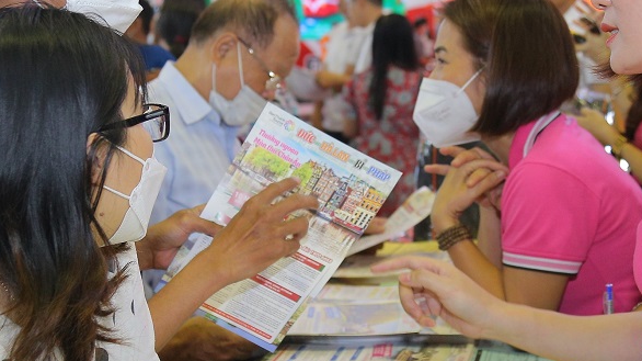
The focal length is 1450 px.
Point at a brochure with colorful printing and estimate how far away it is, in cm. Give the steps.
Pixel: (327, 229)
Opposite edges: (242, 335), (327, 134)
Apparent size = √((327 − 242)² + (335 − 134)²) = 218 px
True size ≈ 29.7 cm
Depth = focal length × true size / apparent size = 1450 × 29.7 / 218 = 197.5 cm
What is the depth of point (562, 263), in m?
2.103
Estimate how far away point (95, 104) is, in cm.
134.7
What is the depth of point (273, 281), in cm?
197.4
